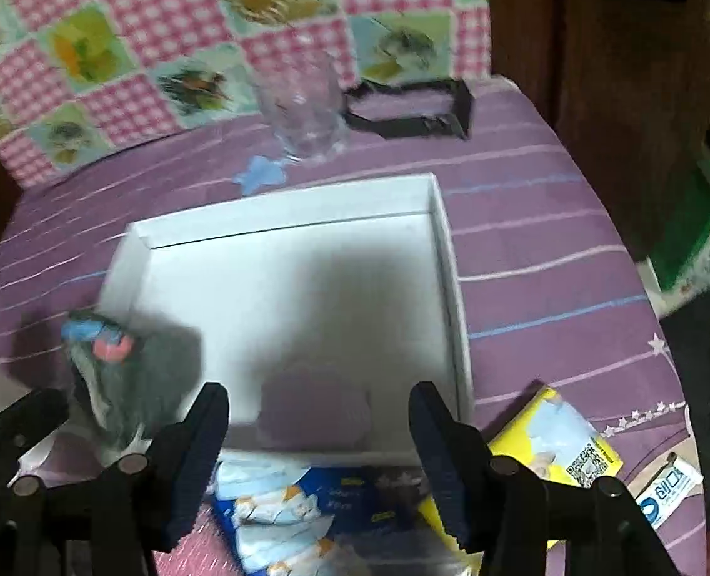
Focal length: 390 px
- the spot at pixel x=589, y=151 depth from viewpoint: 51.0cm.
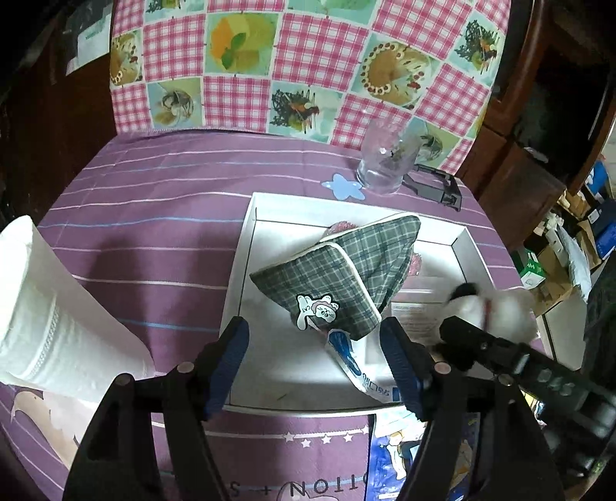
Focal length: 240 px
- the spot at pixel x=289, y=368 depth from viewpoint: 16.7cm.
